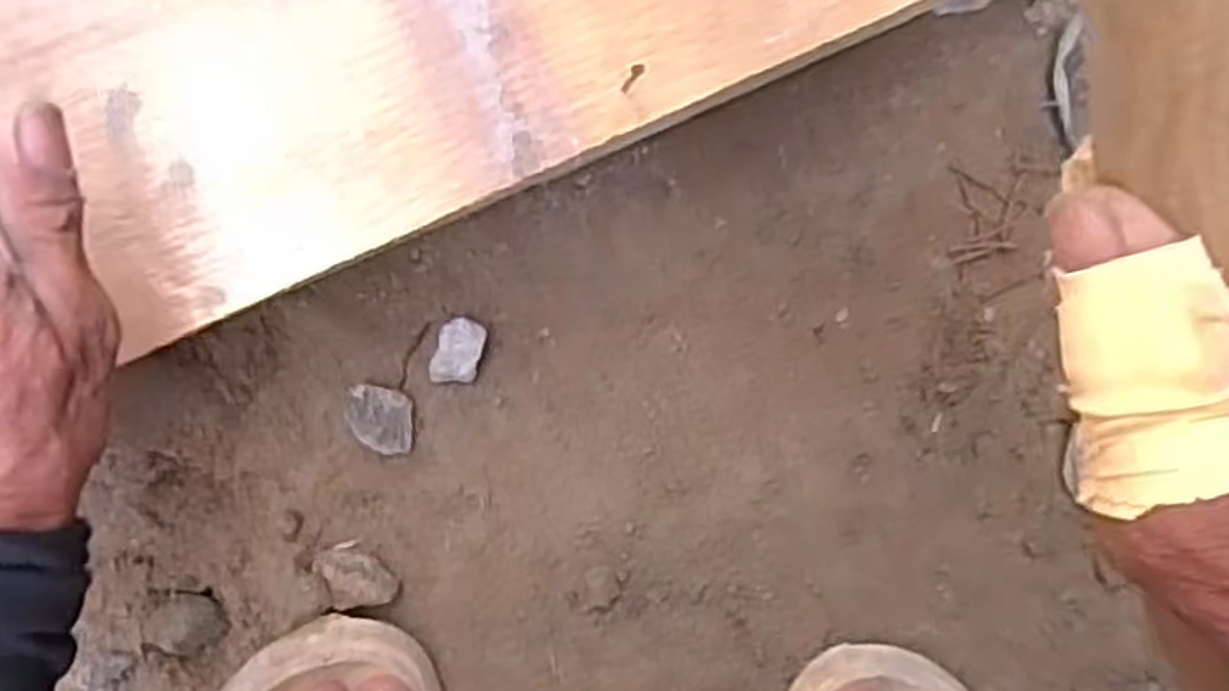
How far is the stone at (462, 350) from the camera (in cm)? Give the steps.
Edge pixels: (458, 317), (458, 385)
Real size ≈ 3.1 cm
Apparent size = 385 − 317 = 68 px
Focal length ≈ 1020 px
Distance from the camera = focal length × real size ÷ apparent size = 1020 × 3.1 ÷ 68 = 46.5 cm
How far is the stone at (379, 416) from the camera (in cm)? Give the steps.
Edge pixels: (379, 385), (379, 456)
Real size ≈ 3.2 cm
Apparent size = 456 − 385 = 71 px
Distance from the camera = focal length × real size ÷ apparent size = 1020 × 3.2 ÷ 71 = 46.0 cm
